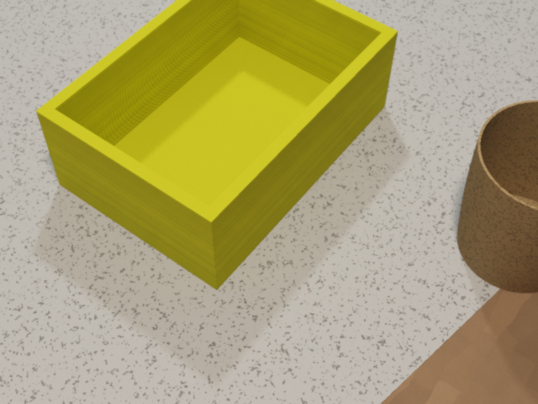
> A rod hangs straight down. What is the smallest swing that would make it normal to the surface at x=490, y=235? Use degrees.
87 degrees.
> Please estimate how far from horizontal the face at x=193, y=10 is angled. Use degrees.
90 degrees.
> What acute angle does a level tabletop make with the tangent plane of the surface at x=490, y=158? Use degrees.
87 degrees.
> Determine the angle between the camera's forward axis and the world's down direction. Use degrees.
37 degrees.
